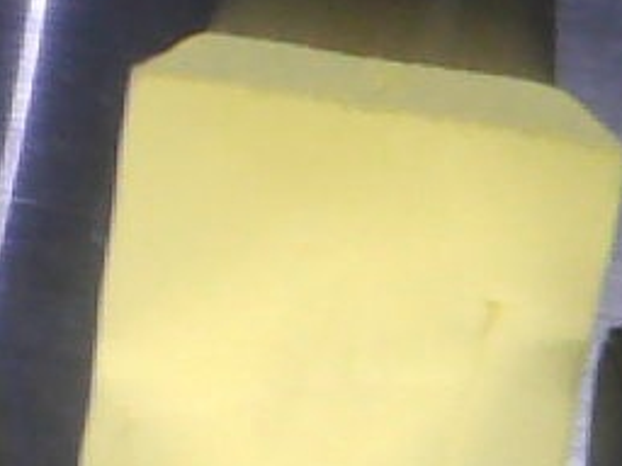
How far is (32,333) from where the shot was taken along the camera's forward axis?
0.184m

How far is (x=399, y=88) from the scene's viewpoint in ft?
0.460

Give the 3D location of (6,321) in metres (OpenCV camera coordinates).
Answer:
(-0.046, 0.013, 0.184)

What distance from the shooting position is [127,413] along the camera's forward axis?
0.129 metres

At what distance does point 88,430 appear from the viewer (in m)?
0.130

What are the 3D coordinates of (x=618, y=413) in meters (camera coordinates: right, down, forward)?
(0.027, 0.016, 0.109)

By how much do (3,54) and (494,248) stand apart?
0.287ft

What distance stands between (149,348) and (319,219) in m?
0.022

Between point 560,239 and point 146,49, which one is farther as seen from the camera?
point 146,49

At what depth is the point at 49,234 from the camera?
18.1cm

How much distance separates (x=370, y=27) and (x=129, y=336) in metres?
0.067

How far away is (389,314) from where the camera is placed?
0.125m

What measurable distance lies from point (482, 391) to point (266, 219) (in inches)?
1.11

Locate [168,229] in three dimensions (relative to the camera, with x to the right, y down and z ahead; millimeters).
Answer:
(-15, 0, 126)

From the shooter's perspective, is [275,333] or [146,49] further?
[146,49]

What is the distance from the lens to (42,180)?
0.589ft

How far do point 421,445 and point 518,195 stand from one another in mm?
28

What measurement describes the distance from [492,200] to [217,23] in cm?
6.4

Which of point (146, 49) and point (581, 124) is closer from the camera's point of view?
point (581, 124)

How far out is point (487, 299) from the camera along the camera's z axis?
0.125 metres

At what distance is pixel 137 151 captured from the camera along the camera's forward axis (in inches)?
4.97
